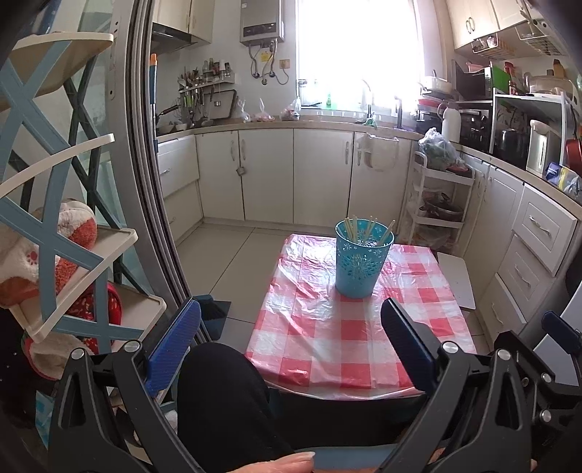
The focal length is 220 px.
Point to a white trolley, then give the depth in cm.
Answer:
(436, 204), 109.4 cm

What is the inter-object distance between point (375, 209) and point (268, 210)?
738 mm

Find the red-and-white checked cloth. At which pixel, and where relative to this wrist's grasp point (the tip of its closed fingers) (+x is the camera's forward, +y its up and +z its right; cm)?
(349, 335), offset (28.9, -16.9, 12.4)

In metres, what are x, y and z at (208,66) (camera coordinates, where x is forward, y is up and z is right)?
(1.463, 1.512, -0.720)

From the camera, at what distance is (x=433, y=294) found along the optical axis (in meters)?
0.496

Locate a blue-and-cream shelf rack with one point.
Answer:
(61,233)

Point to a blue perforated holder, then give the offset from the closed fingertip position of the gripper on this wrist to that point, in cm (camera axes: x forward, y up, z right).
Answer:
[362, 259], offset (31.2, -1.3, 15.1)

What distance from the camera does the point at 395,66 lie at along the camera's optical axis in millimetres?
1313

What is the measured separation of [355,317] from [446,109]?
1469 mm

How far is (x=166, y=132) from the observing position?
5.324 ft

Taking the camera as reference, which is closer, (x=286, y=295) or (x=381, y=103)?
(x=286, y=295)

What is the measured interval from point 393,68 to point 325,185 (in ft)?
4.127

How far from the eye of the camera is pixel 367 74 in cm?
141.5

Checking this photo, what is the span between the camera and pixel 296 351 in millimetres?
386

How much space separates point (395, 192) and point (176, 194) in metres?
1.425

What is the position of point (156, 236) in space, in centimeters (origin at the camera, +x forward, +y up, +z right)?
(43.4, 0.1, -29.3)

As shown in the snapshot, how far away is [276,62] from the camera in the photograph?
144.6 cm

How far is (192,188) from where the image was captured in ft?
4.955

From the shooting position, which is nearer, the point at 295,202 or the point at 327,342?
the point at 327,342

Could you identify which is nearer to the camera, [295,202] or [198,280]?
[198,280]

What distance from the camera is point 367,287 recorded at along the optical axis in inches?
19.26
